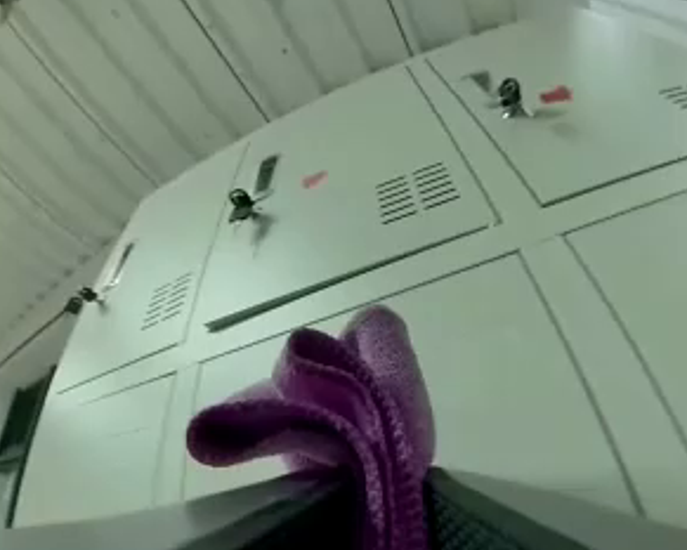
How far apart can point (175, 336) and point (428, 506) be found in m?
0.31

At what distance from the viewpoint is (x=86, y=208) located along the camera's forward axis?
1.95 metres

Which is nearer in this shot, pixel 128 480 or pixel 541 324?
pixel 541 324

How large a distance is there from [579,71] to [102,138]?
2.07 meters

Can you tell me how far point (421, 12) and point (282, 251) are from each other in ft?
5.01

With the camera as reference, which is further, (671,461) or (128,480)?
(128,480)

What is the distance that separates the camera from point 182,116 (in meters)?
1.64

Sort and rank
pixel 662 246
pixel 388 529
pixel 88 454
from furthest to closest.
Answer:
pixel 88 454
pixel 662 246
pixel 388 529

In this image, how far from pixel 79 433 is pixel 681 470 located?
0.49 m

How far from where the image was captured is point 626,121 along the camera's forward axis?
9.41 inches

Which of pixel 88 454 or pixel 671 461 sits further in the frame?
pixel 88 454

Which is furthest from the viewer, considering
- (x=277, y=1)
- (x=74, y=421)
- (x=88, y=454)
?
(x=277, y=1)

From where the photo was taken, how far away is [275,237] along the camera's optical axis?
1.150 ft

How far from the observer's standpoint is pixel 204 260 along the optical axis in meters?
0.40

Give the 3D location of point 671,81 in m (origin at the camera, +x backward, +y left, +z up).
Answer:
(-0.245, -0.318, 0.203)

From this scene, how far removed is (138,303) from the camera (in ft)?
1.40

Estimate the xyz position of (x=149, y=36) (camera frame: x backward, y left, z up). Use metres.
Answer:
(-1.341, 0.863, 1.029)

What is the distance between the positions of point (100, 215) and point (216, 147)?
2.958 feet

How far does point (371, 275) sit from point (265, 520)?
0.20 m

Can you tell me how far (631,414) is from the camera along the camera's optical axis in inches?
4.91

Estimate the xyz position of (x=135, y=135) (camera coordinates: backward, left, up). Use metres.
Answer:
(-1.674, 1.061, 0.704)

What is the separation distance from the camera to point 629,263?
0.554 feet

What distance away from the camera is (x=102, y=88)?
147.6 cm
